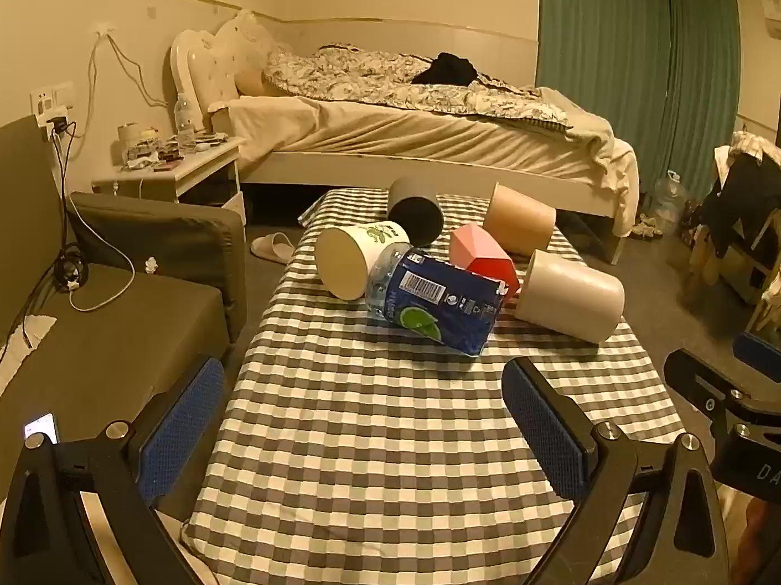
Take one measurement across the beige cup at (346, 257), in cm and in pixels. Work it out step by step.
Actual size ≈ 8.0 cm
Opposite edges: (324, 284), (377, 222)
Size in pixels = √((377 − 324)² + (284 − 222)²) = 82 px
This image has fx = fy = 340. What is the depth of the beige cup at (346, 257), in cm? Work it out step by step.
Depth = focal length × actual size ÷ size in pixels = 340 × 8.0 ÷ 82 = 33.2 cm
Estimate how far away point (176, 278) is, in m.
0.713
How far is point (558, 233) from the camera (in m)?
0.486
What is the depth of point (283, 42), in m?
2.255
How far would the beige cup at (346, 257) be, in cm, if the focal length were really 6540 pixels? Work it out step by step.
Depth = focal length × actual size ÷ size in pixels = 6540 × 8.0 ÷ 82 = 638.0 cm
